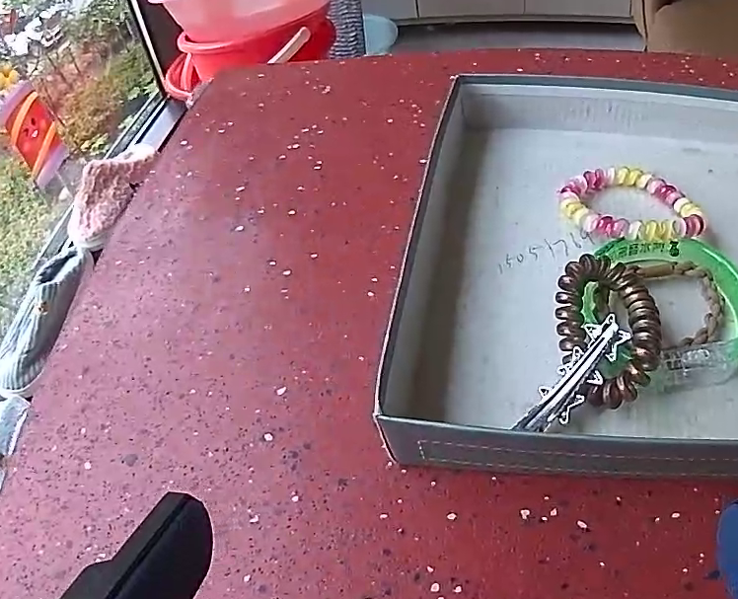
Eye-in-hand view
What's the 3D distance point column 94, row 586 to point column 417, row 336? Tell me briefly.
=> Around 6.8 inches.
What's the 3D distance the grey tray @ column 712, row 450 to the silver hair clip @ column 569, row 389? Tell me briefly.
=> Around 2.2 inches.
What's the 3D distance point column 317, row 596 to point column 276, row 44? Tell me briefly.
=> Around 38.1 inches.
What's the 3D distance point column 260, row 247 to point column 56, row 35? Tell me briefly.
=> Around 34.7 inches.
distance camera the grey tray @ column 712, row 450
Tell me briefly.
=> I'd estimate 6.3 inches.
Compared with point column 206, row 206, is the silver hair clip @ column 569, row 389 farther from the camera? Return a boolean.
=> false
